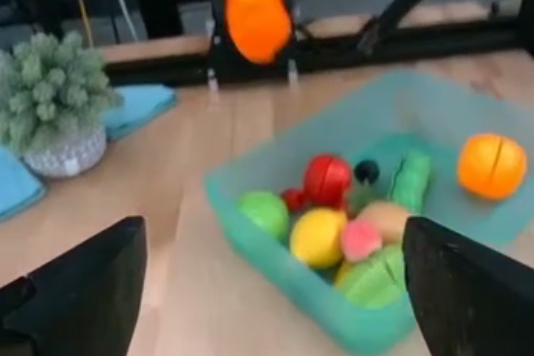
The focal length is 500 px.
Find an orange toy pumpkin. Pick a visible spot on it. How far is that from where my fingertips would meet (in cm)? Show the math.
Where the fingertips would meet: at (273, 243), depth: about 11.0 cm
Orange toy pumpkin: at (493, 153), depth: about 40.5 cm
Forward = object depth - fingertip depth = 40.5 - 11.0 = 29.5 cm
Right of the fingertips: about 20.8 cm
Down from the fingertips: about -2.1 cm
Total distance = sqrt(forward^2 + right^2 + down^2) = sqrt(29.5^2 + 20.8^2 + (-2.1)^2) = 36.2 cm
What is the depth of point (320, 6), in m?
0.826
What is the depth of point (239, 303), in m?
0.383
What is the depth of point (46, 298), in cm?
6.7
